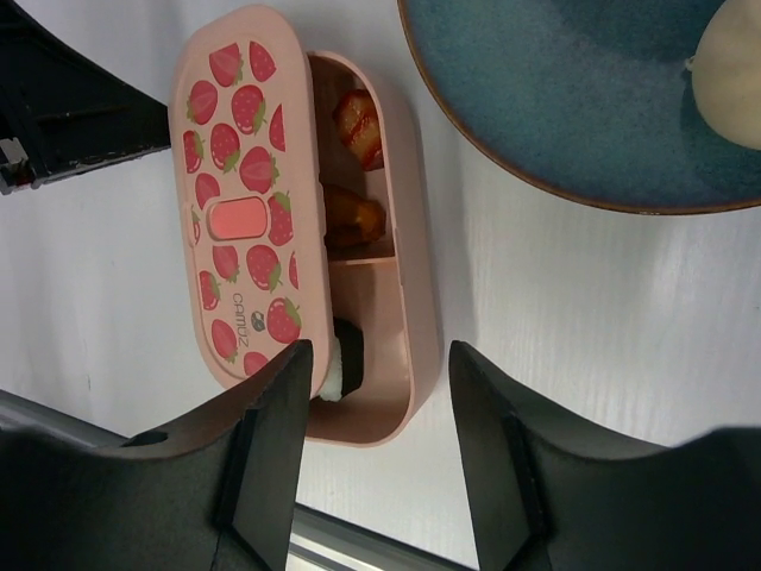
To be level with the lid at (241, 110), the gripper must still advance 0.12 metres.
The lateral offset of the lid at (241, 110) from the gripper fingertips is 0.06 metres to the left.
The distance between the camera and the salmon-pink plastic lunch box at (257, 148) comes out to 0.21 metres.
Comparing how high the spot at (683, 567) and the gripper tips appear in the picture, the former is lower.
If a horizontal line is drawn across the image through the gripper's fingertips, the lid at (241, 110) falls above it.
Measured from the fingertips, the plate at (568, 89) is 0.13 metres away.
